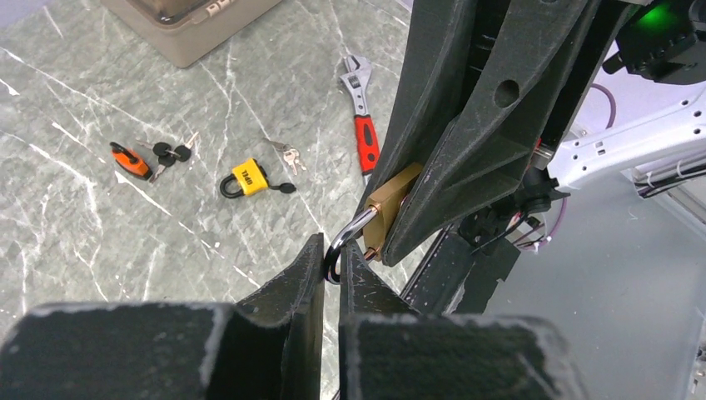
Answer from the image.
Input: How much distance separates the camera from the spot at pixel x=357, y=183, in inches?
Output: About 23 inches
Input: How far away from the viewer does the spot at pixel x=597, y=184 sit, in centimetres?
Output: About 71 centimetres
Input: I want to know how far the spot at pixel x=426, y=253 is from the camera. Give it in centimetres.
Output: About 57 centimetres
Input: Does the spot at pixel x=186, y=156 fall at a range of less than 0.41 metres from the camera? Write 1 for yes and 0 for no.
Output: 0
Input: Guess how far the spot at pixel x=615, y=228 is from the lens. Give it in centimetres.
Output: About 69 centimetres
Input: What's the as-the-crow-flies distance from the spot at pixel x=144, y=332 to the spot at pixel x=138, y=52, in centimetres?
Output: About 66 centimetres
